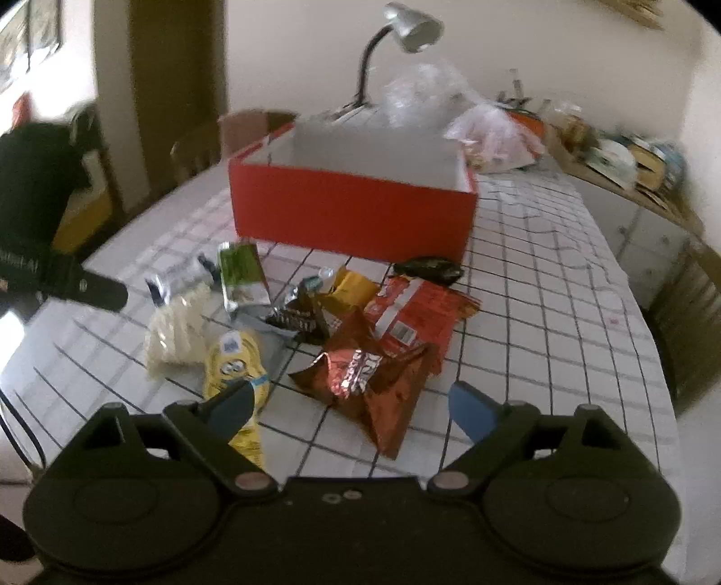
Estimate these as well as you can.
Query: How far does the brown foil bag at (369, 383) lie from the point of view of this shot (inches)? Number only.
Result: 8.4
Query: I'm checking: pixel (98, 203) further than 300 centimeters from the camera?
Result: nope
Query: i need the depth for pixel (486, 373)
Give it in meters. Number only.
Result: 0.280
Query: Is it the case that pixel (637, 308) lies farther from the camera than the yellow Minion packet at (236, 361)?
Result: yep
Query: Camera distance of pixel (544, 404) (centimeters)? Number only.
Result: 25.7
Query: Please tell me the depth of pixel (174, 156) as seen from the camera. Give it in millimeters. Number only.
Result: 722
